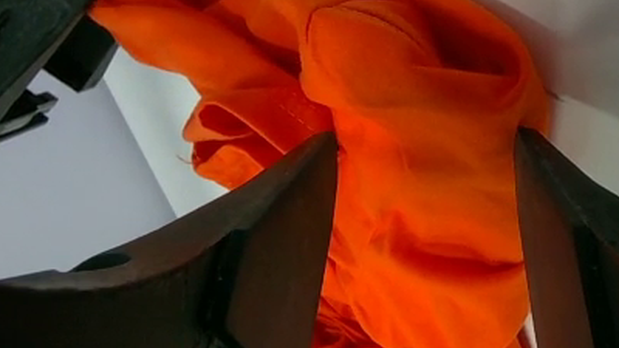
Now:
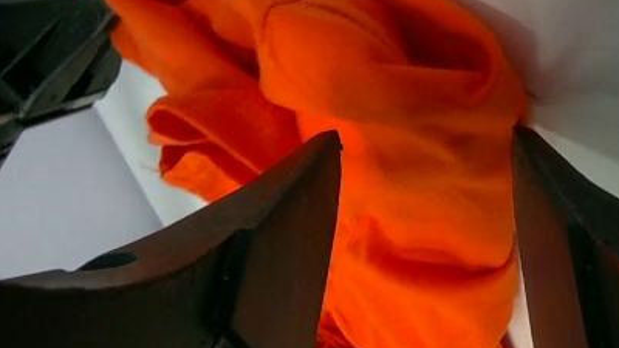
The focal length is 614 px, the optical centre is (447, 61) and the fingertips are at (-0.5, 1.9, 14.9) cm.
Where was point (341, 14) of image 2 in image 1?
[379, 18]
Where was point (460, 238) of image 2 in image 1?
[482, 234]
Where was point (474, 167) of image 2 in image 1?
[498, 166]
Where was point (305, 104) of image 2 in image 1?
[342, 102]
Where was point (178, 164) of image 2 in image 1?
[213, 158]
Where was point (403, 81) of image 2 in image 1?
[435, 82]
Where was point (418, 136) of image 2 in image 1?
[445, 136]
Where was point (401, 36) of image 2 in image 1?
[435, 40]
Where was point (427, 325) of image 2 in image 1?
[446, 317]
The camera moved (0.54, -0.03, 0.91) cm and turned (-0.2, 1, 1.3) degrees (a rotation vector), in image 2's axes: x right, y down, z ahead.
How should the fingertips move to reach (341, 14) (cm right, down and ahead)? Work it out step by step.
Same point in image 1: (379, 18)
Lens distortion: small
Corrected for the turn = (379, 18) rotated by (0.2, -1, -1.3) degrees = (367, 17)
Shift in x = 367 - 341 = 26 px
Pixels from centre = 367 - 447 = -80 px
Depth = (focal length * move right - pixels from centre * move ahead) / shift = (614 * 0.54 - (-80) * 0.91) / 26 = (331.56 - (-72.8)) / 26 = 404.36 / 26 = 15.6 cm
Right of the camera = (x - centre x) * depth / focal length = (341 - 447) * 15.6 / 614 = -2.7 cm
Down from the camera = (y - centre y) * depth / focal length = (14 - 61) * 15.6 / 614 = -1.2 cm
From the fingertips = (right, down, depth) - fingertips = (-2.7, -1.2, 15.6) - (-0.5, 1.9, 14.9) = (-2.2, -3.1, 0.7) cm
Between the fingers? no
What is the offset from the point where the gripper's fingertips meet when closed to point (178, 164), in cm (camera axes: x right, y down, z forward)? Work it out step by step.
Same point in image 1: (213, 158)
Lens distortion: small
Corrected for the turn = (213, 158) rotated by (0.2, -1, -1.3) degrees = (203, 162)
Shift in x = 203 - 178 = 25 px
Pixels from centre = 203 - 447 = -244 px
Depth = (focal length * move right - pixels from centre * move ahead) / shift = (614 * 0.54 - (-244) * 0.91) / 25 = (331.56 - (-222.04)) / 25 = 553.6 / 25 = 22.1 cm
Right of the camera = (x - centre x) * depth / focal length = (178 - 447) * 22.1 / 614 = -9.7 cm
Down from the camera = (y - centre y) * depth / focal length = (164 - 61) * 22.1 / 614 = 3.7 cm
From the fingertips = (right, down, depth) - fingertips = (-9.7, 3.7, 22.1) - (-0.5, 1.9, 14.9) = (-9.2, 1.8, 7.2) cm
Between the fingers? no
